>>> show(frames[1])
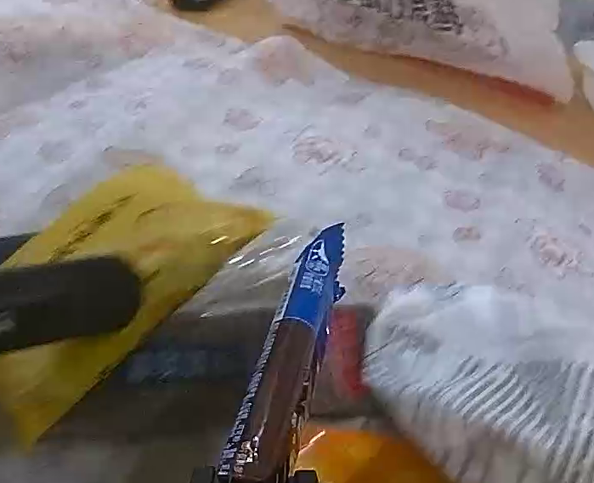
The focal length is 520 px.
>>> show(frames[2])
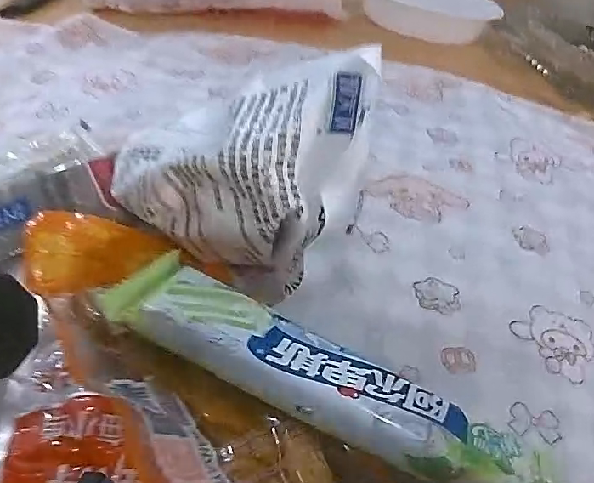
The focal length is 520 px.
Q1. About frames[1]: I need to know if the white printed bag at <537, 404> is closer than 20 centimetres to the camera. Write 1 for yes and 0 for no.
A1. 1

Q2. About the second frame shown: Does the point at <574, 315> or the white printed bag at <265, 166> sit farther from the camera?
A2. the point at <574, 315>

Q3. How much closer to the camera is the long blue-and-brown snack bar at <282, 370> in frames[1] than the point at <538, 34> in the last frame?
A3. 26.6 centimetres

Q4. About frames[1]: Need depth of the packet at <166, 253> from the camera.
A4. 13.7 centimetres

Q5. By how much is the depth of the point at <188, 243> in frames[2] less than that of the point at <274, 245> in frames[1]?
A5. 3.4 centimetres

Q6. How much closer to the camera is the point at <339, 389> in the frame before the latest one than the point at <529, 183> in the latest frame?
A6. 9.7 centimetres

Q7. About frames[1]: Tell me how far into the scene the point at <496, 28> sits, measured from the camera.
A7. 29.8 centimetres

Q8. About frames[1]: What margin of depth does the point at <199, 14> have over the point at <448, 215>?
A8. 18.7 centimetres

